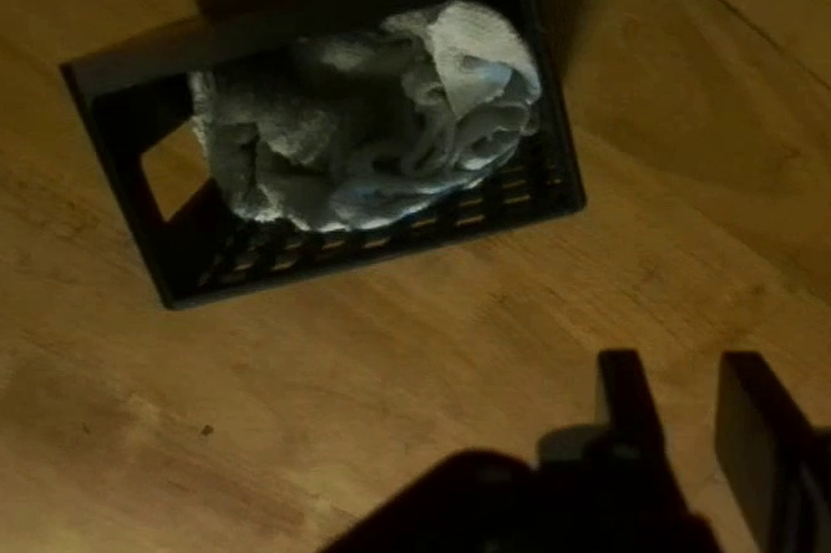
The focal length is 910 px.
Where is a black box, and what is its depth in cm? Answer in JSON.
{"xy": [218, 254], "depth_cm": 35.5}
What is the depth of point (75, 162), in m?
0.397
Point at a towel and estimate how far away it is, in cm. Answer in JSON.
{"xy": [356, 123], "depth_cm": 34.6}
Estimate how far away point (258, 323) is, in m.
0.433
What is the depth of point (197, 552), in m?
0.487
